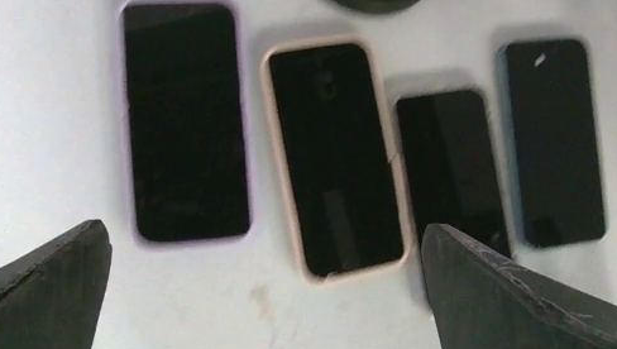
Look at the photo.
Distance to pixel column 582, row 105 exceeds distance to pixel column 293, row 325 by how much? 6 cm
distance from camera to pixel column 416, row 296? 37 cm
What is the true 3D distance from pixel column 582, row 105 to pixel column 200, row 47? 27 cm
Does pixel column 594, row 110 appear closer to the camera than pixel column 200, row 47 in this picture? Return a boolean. False
